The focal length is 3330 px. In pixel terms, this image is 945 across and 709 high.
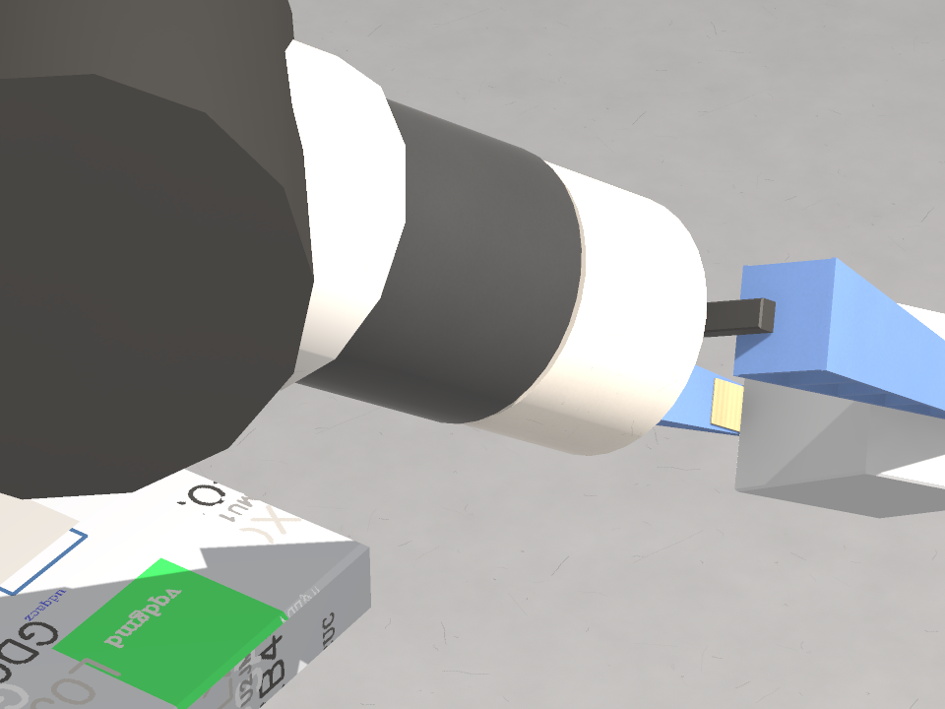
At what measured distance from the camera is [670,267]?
859 millimetres

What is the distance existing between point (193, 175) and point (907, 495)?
335 mm

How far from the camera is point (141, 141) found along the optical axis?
690 millimetres

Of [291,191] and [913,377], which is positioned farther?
[913,377]

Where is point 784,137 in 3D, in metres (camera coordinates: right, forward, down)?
(0.265, 2.833, -0.185)

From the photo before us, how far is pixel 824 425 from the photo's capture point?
0.954 metres

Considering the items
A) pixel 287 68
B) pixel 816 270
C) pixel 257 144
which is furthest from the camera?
pixel 816 270

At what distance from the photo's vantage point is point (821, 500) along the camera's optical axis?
0.990m

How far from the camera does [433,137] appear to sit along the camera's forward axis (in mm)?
806

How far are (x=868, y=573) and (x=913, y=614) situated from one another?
53 millimetres

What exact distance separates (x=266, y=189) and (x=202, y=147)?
0.056 feet

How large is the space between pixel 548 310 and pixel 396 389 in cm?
4.3

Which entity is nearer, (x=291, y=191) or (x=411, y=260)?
(x=291, y=191)

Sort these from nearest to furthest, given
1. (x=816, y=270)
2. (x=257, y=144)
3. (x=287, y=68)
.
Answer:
(x=257, y=144) < (x=287, y=68) < (x=816, y=270)

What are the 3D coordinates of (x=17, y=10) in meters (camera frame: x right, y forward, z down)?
(-0.096, 0.702, -0.072)

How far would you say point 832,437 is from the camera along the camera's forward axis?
0.949 m

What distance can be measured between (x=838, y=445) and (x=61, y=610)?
0.834ft

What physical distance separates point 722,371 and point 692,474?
0.134m

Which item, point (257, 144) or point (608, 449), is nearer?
point (257, 144)

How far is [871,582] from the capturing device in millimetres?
2336

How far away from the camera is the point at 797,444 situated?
965 millimetres

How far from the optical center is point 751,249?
8.822 feet

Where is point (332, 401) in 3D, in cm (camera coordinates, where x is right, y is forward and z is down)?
(-10.6, 251.9, 3.5)
